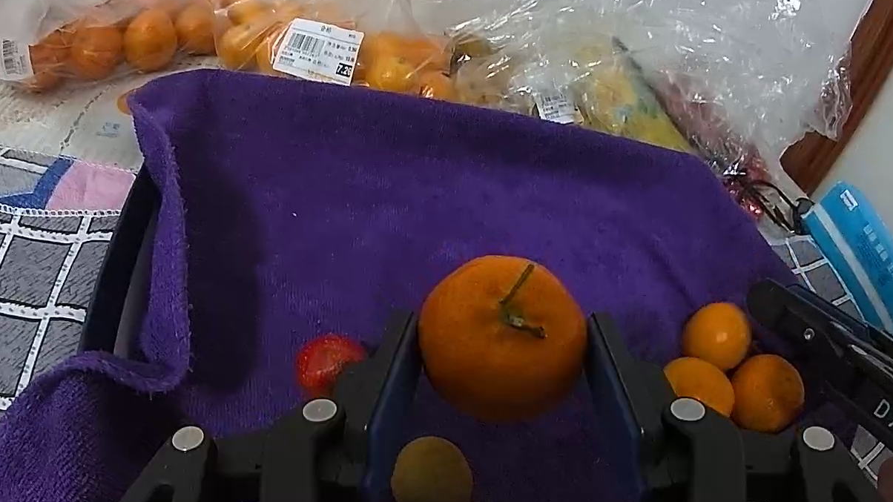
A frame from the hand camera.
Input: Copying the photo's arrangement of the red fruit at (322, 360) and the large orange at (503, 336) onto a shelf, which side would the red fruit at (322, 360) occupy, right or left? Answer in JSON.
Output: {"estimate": "left"}
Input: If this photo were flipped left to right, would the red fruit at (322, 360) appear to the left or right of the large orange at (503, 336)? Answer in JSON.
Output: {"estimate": "right"}
